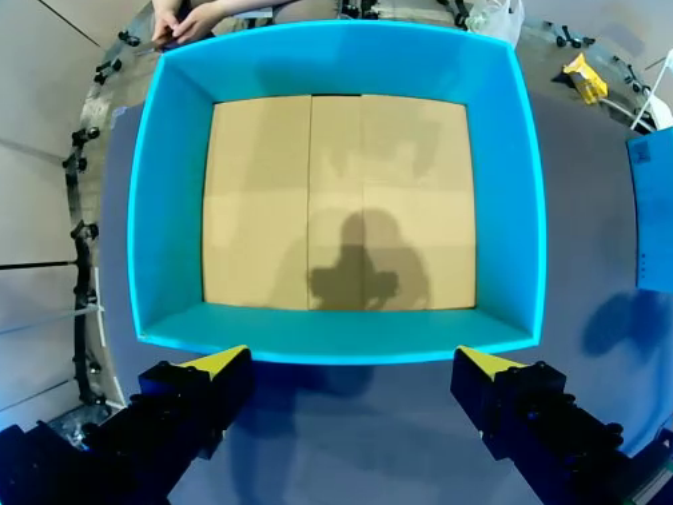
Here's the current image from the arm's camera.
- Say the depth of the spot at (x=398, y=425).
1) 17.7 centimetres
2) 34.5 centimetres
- 2)
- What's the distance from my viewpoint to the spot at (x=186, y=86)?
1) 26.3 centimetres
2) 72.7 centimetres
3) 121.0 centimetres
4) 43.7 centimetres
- 1)
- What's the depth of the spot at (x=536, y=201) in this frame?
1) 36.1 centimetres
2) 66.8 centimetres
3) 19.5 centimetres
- 3)
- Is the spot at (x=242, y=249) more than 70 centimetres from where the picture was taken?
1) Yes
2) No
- 2)
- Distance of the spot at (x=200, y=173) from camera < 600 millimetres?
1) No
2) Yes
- 2)
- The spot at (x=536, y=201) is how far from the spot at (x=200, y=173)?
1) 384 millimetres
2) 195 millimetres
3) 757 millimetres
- 1)
